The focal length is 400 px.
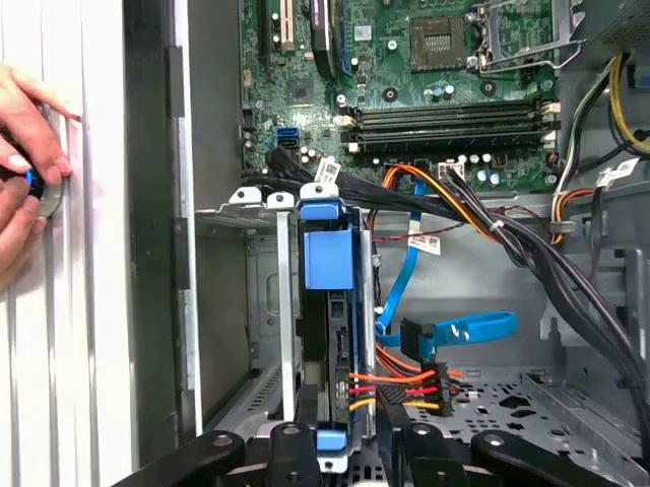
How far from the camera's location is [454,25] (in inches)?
12.26

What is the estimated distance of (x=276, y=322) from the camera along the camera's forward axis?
340 millimetres

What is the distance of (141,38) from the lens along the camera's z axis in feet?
0.571

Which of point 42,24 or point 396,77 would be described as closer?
point 396,77

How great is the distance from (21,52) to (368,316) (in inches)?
16.32

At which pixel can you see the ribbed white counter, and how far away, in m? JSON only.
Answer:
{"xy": [86, 304], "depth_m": 0.366}

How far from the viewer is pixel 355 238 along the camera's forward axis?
192 mm

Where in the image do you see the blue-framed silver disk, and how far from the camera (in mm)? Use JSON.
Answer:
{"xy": [330, 304], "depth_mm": 187}

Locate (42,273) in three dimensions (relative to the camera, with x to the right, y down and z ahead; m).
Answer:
(-0.261, 0.024, 0.371)

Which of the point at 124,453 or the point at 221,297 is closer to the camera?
the point at 221,297

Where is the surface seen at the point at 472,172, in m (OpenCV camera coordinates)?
(0.116, -0.058, 0.311)

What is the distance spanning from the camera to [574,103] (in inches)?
12.29

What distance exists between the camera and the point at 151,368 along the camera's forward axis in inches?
6.84

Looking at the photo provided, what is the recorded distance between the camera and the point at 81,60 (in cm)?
36.7

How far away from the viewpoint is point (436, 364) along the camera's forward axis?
19.0cm

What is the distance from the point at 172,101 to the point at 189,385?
12.6 centimetres

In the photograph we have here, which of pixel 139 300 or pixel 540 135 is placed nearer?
pixel 139 300

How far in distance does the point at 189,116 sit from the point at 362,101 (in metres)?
0.178

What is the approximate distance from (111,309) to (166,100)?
10.09 inches
